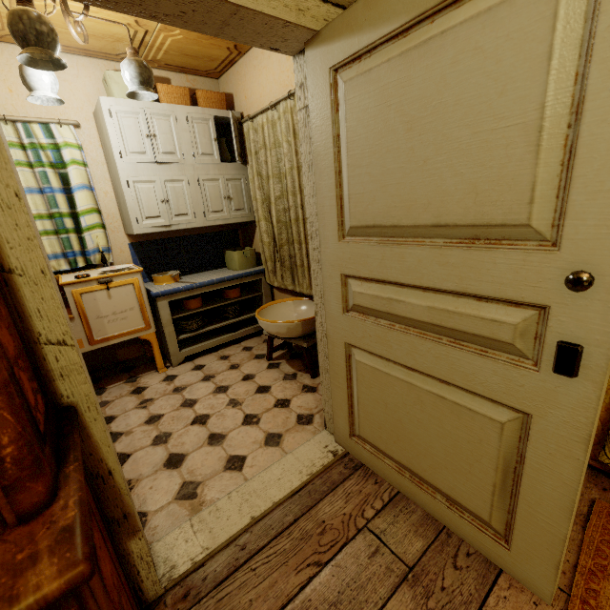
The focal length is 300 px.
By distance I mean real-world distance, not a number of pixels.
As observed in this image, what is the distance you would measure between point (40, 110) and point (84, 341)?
2047 millimetres

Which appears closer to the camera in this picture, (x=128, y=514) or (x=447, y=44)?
(x=447, y=44)

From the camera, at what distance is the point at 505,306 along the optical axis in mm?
966

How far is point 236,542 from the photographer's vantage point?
1.43m

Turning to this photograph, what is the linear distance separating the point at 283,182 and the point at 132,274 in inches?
64.7

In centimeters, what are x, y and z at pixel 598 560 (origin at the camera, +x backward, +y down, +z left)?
(-122, 102, -117)

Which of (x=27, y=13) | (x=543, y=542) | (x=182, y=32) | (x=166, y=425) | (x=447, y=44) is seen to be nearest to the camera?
(x=447, y=44)

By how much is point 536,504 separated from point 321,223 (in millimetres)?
1369

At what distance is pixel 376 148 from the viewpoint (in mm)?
1154

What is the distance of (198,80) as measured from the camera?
3367 millimetres

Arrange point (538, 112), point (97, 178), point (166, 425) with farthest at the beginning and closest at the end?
point (97, 178)
point (166, 425)
point (538, 112)

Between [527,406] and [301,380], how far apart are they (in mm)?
1909

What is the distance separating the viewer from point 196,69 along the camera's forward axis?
3.20m

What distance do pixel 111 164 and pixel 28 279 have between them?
257 cm

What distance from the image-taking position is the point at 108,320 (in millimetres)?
2703

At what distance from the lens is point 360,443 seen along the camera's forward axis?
68.5 inches

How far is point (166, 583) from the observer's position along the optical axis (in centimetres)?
127

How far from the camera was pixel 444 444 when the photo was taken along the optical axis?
127cm

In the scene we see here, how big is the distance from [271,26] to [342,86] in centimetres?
34

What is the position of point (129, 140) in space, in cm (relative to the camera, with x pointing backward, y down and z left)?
(-268, -145, 155)

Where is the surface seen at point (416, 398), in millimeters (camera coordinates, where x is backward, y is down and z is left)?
(-1320, 406, -485)

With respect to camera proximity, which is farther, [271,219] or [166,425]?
[271,219]

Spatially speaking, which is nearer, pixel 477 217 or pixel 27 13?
pixel 477 217
